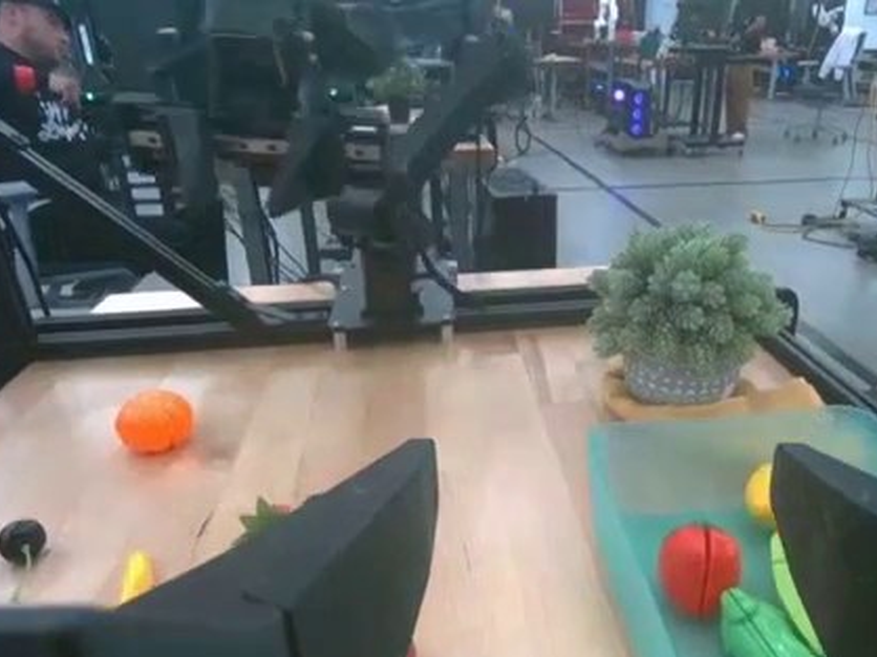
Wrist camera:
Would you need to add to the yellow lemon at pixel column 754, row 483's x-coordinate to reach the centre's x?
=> no
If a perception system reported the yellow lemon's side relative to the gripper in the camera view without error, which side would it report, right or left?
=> right
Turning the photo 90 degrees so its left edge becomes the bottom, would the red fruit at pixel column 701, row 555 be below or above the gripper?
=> above
